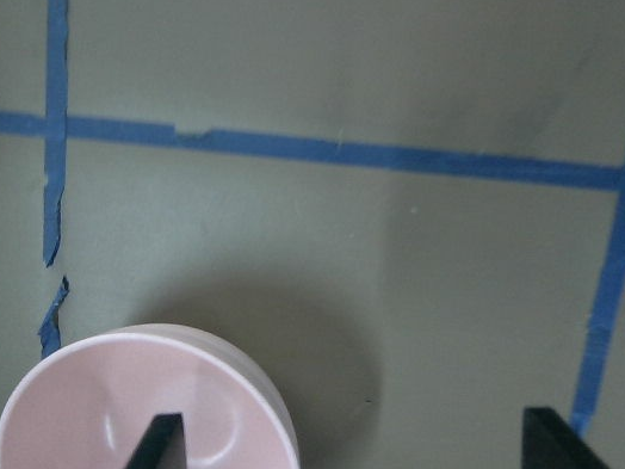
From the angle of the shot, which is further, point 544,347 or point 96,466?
point 96,466

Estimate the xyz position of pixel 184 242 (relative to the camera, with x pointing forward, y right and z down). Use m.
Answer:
(0.244, -0.057, 0.004)

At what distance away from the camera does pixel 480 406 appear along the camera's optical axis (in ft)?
0.800

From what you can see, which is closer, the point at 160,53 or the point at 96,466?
the point at 160,53

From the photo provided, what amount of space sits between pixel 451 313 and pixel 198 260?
112 millimetres

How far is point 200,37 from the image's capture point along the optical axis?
0.745ft

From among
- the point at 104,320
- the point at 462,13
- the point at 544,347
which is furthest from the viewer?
the point at 104,320

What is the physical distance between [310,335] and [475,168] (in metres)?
0.100

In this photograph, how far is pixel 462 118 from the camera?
222mm

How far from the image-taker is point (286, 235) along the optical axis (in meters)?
0.239

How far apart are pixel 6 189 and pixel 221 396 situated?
13.6 centimetres

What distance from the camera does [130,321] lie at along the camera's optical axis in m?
0.255

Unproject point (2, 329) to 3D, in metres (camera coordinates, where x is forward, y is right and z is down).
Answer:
(0.263, -0.147, 0.045)

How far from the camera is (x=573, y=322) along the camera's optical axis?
0.763ft

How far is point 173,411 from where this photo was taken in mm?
260

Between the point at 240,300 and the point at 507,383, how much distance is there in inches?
4.78

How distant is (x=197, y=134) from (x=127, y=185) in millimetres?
40

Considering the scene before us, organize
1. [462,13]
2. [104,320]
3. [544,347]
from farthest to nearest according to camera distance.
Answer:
[104,320], [544,347], [462,13]

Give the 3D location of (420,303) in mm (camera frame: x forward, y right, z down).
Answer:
(238, 46, 30)

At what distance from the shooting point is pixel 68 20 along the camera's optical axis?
0.232 meters

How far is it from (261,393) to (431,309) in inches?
3.21

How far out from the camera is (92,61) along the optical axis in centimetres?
23.4

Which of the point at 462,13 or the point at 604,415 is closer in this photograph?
the point at 462,13
